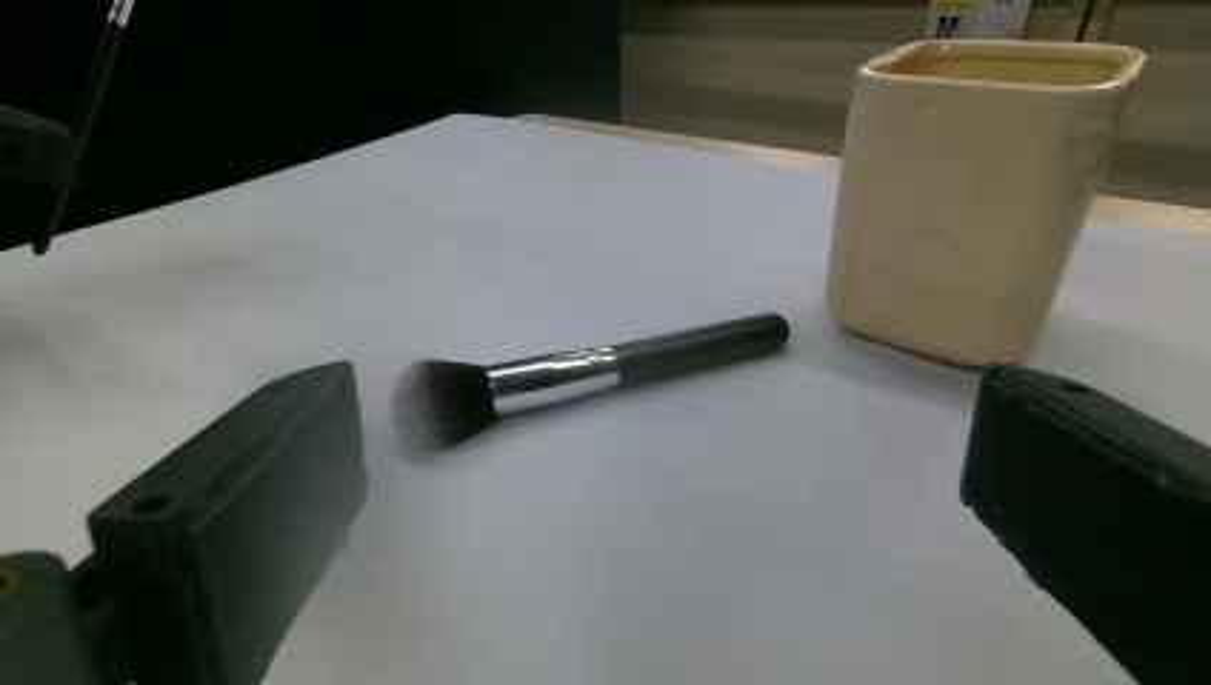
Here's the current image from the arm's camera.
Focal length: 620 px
### Straight-line distance, the cup @ (x=981, y=124) to the brush @ (x=452, y=398)?
Best guess: 20.1 centimetres.

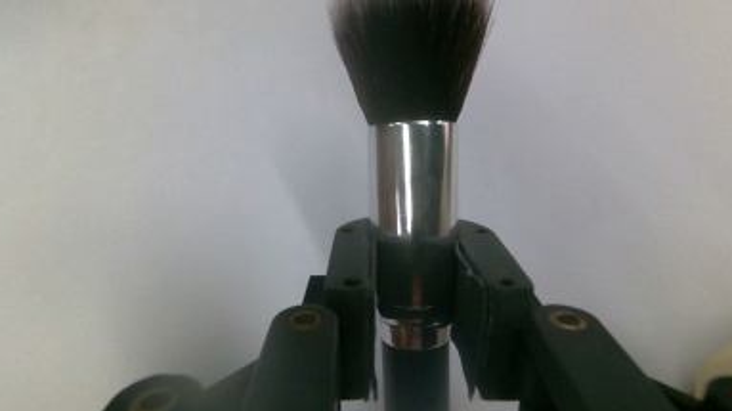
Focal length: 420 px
### Straight-line distance, the makeup brush @ (x=409, y=43) to the silver ferrule @ (x=411, y=148)?
Best guess: 2.0 centimetres.

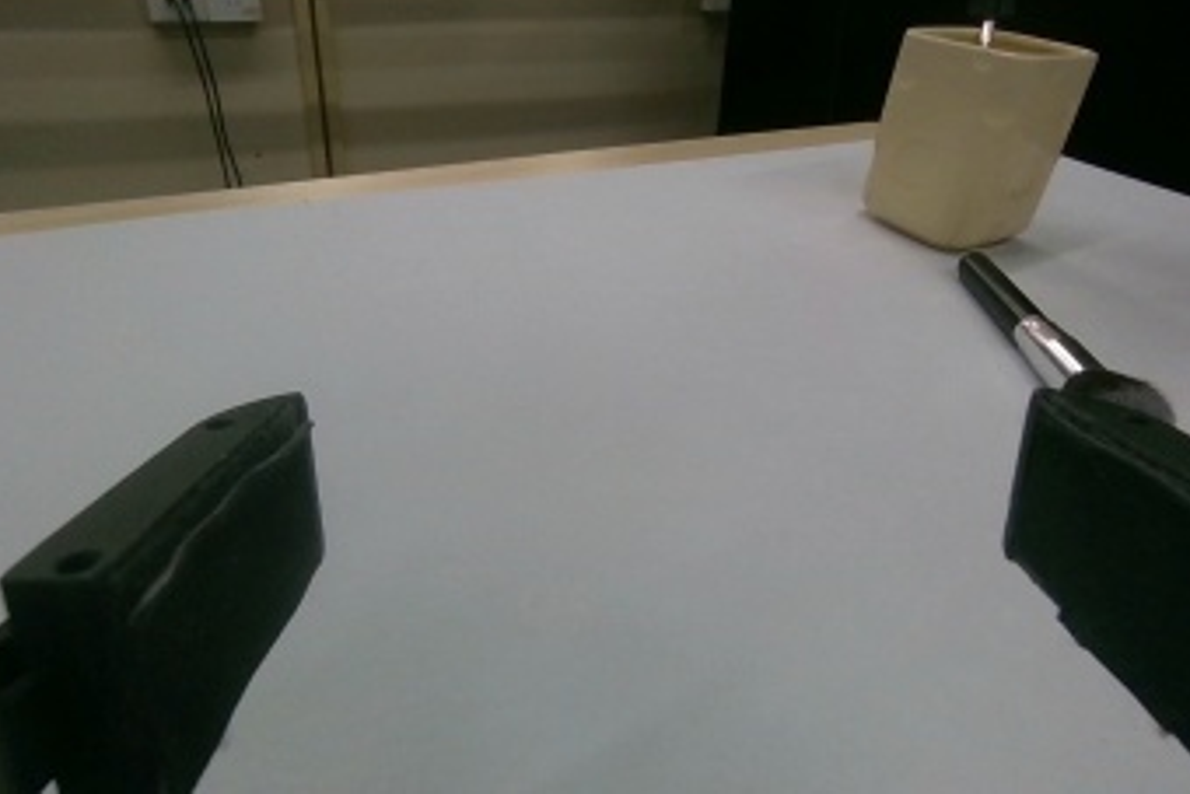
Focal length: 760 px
### Straight-line distance, the makeup brush @ (x=1069, y=369) to the cup @ (x=981, y=103)?
Best guess: 16.4 centimetres.

